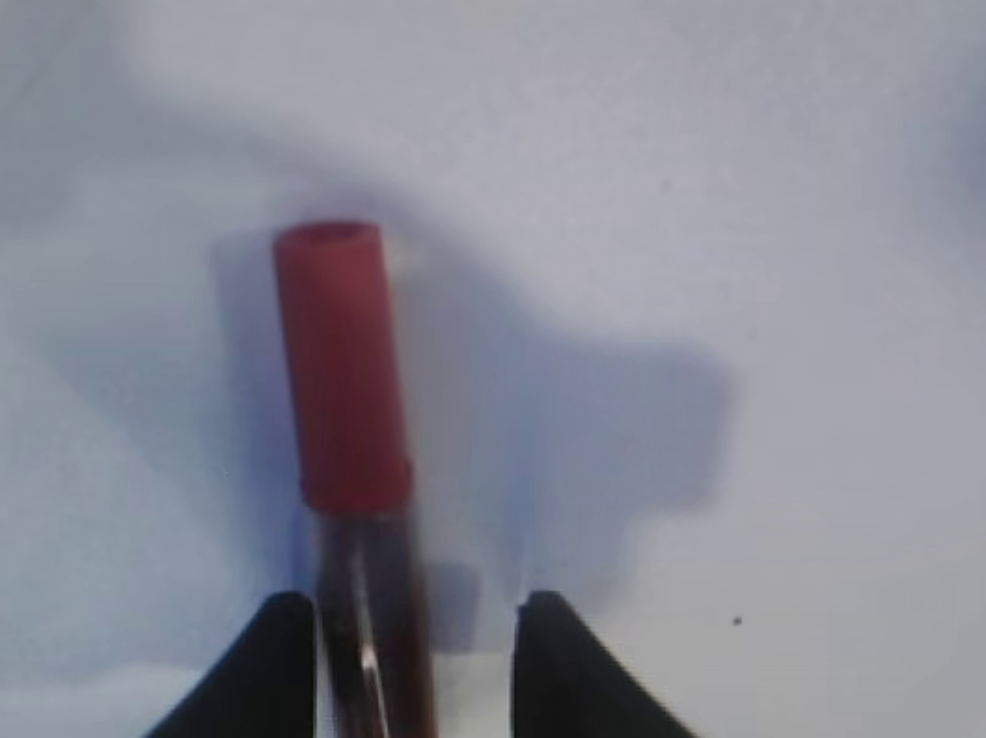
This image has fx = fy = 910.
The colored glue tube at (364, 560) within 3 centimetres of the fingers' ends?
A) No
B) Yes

B)

